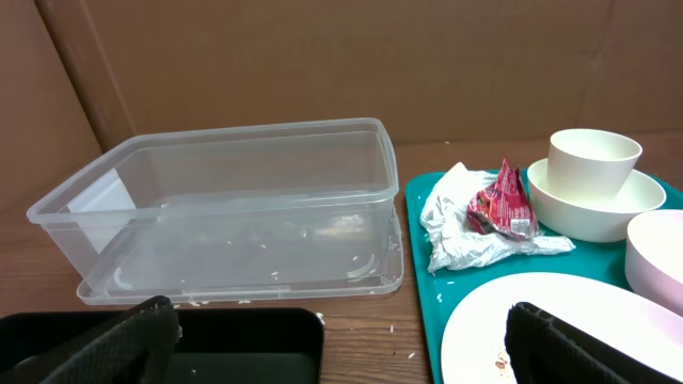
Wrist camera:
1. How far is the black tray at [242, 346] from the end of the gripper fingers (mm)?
213
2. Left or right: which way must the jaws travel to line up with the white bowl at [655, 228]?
right
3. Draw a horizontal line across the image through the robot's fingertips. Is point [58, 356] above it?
no
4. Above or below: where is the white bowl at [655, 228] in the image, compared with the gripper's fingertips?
above
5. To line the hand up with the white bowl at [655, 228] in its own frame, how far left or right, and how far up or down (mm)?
265 right, then 82 down
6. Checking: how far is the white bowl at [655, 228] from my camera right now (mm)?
290
